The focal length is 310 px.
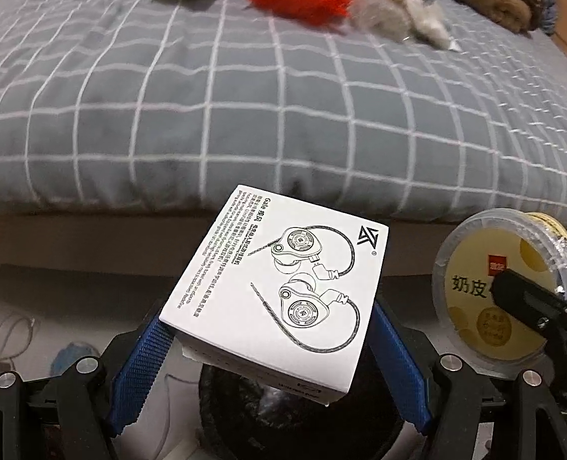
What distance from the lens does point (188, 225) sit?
264 millimetres

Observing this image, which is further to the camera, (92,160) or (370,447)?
(370,447)

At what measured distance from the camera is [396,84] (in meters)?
0.21

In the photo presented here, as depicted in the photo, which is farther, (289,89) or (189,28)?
(189,28)

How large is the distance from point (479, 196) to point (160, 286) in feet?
1.99

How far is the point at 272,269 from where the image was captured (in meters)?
0.11

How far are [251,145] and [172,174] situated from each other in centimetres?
5.4

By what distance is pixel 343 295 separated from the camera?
0.343 feet

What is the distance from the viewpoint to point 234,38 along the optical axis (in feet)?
0.72

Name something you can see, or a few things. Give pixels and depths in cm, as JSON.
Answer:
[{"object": "white earphone box", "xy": [281, 284], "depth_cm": 10.7}, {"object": "grey checked cover", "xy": [221, 99], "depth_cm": 18.7}, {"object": "black bin", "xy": [296, 450], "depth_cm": 39.4}]

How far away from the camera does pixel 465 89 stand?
0.24m

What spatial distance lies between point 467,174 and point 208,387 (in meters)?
0.36

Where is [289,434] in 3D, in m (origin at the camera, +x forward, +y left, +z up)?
(0.483, -0.015, -0.380)

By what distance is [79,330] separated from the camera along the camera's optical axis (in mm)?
548

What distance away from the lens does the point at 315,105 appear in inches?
7.73

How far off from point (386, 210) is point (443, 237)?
0.14 m

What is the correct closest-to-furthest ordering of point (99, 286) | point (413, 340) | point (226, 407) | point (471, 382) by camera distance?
point (471, 382)
point (413, 340)
point (226, 407)
point (99, 286)

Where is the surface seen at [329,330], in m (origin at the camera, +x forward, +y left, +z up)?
(0.097, -0.015, -0.033)
